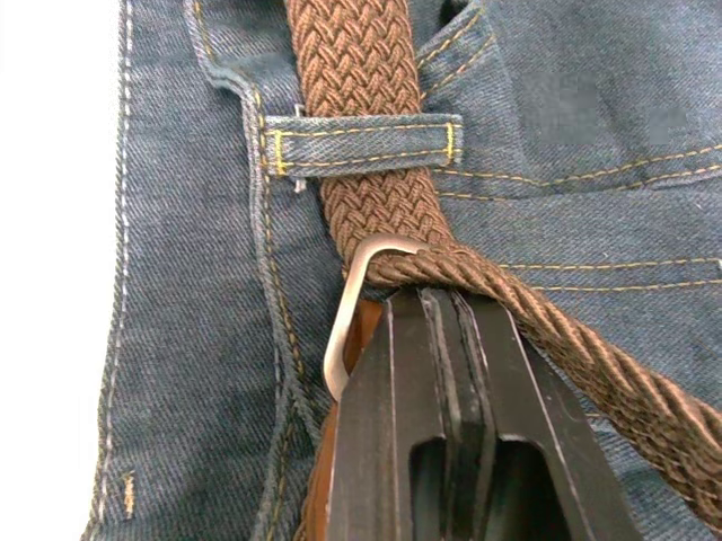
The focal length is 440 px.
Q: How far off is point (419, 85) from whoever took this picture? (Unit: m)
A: around 0.113 meters
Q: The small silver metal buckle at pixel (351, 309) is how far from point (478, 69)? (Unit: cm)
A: around 7.7 centimeters
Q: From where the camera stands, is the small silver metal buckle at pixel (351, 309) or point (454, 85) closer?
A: the small silver metal buckle at pixel (351, 309)
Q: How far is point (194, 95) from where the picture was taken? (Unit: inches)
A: around 4.7 inches
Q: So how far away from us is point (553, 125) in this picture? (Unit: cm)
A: around 12.3 centimeters
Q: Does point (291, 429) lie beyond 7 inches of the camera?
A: nope
